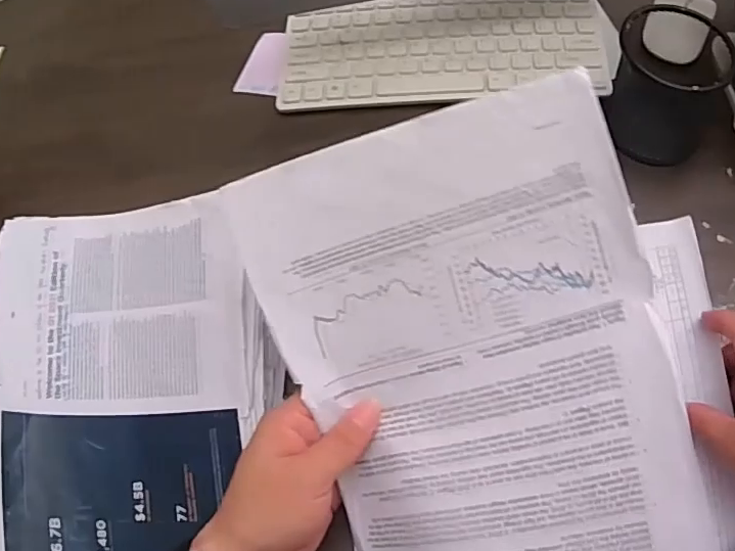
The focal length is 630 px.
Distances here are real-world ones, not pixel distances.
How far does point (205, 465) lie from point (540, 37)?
424 mm

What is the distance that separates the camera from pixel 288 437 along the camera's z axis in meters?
0.340

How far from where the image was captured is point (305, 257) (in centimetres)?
34.7

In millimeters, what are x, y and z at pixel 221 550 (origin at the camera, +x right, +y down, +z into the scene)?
(-81, 147, 308)

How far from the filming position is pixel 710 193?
1.432 feet

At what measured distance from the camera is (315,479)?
1.075ft

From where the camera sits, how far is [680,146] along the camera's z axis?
1.498 ft

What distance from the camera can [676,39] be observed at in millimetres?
478

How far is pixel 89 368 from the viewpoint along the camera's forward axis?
41.2 cm

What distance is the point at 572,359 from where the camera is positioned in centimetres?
30.6

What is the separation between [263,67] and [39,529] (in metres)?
0.421

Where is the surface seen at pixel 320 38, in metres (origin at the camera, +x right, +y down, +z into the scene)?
(-0.046, -0.211, 0.534)

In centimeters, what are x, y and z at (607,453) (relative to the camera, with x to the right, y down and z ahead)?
(11.5, 8.9, 28.4)

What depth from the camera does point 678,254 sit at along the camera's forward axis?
1.334 feet
